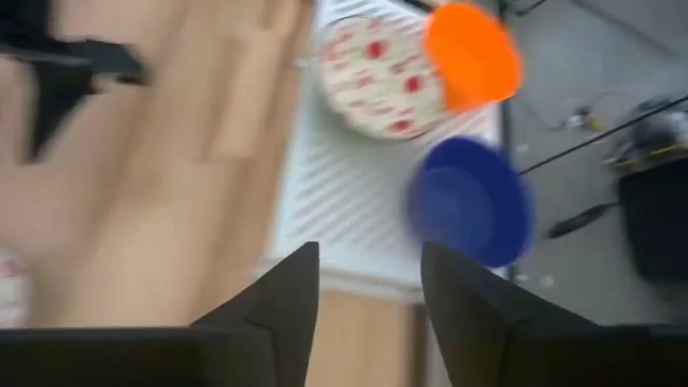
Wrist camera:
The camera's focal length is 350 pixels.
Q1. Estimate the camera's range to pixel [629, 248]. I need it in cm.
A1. 188.5 centimeters

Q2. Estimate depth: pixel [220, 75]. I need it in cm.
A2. 46.7 centimeters

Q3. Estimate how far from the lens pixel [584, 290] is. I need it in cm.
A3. 168.1 centimeters

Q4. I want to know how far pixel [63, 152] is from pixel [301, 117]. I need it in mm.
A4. 271 millimeters

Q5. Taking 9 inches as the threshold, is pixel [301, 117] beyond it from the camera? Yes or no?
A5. yes

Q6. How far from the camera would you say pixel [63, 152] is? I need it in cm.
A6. 37.5 centimeters

